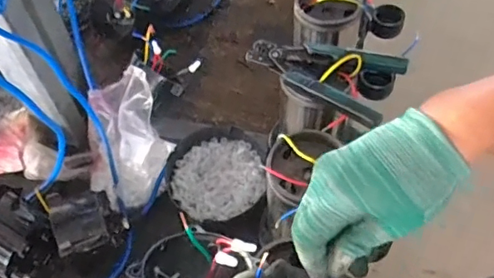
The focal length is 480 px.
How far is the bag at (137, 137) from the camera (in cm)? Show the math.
Edges: (131, 64), (136, 207)
Physical span across the line of sight ≈ 20.4 cm
Span in the image = √((136 − 131)² + (207 − 64)²) = 143 px
Distance = focal length × physical span ÷ span in the image = 480 × 20.4 ÷ 143 = 68.5 cm
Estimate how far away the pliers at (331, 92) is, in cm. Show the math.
Edges: (245, 54), (382, 119)
Physical span across the line of sight ≈ 17.7 cm
Span in the image = √((382 − 245)² + (119 − 54)²) = 152 px
Distance = focal length × physical span ÷ span in the image = 480 × 17.7 ÷ 152 = 55.9 cm
